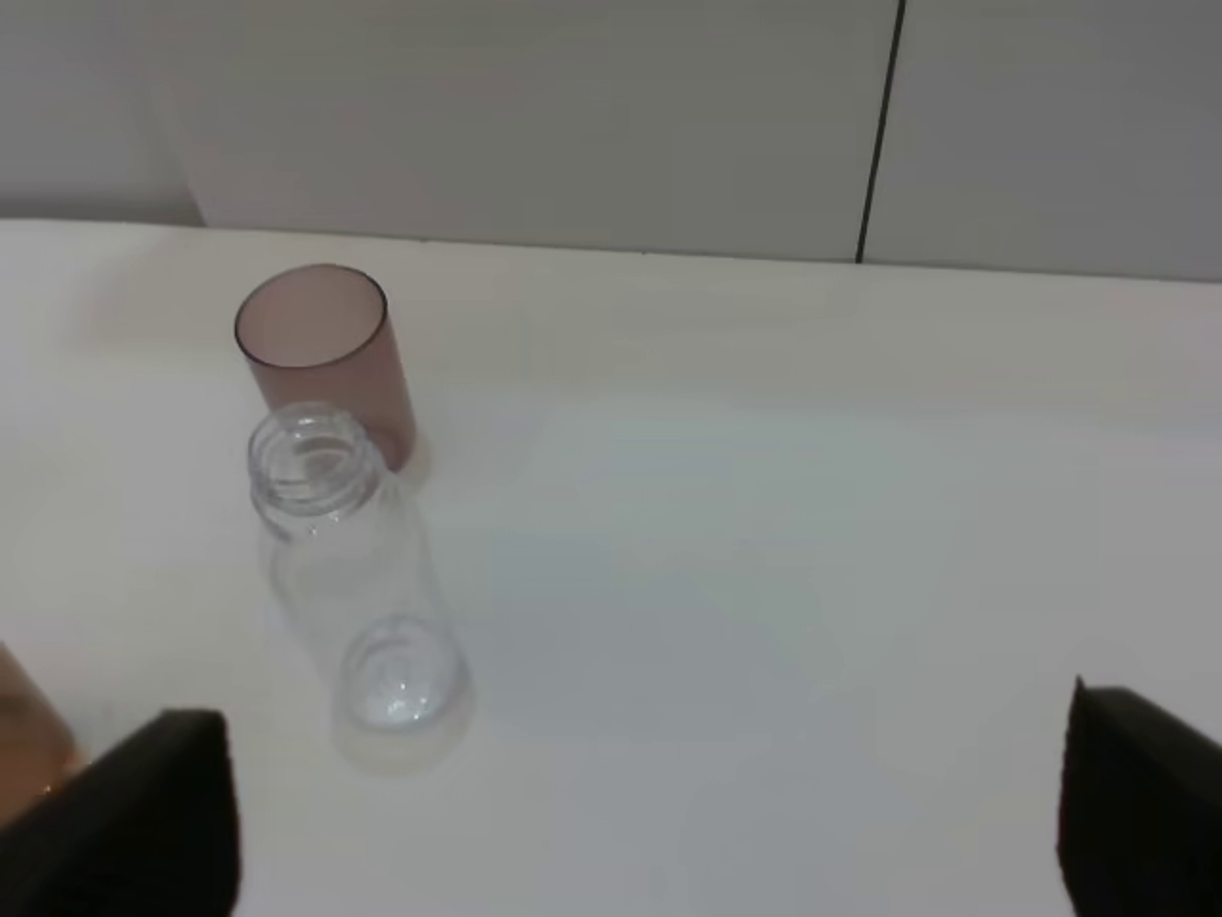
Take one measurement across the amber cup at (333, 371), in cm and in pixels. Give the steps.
True span ≈ 6.2 cm
Opposite edges: (261, 388), (398, 356)
Span in pixels = √((398 - 261)² + (388 - 356)²) = 141 px
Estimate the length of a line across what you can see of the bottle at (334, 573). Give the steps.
True span ≈ 5.4 cm
Opposite edges: (278, 591), (424, 546)
Span in pixels = √((424 - 278)² + (591 - 546)²) = 153 px
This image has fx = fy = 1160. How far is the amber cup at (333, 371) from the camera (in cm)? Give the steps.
Distance = focal length · true span / span in pixels = 1160 · 6.2 / 141 = 51.0 cm
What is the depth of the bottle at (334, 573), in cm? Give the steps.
Distance = focal length · true span / span in pixels = 1160 · 5.4 / 153 = 40.9 cm
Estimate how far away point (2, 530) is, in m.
0.562
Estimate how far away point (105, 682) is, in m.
0.509
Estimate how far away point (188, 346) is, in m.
0.636
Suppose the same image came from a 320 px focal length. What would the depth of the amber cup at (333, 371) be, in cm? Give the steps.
Distance = focal length · true span / span in pixels = 320 · 6.2 / 141 = 14.1 cm
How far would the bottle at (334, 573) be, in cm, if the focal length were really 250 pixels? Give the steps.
Distance = focal length · true span / span in pixels = 250 · 5.4 / 153 = 8.8 cm
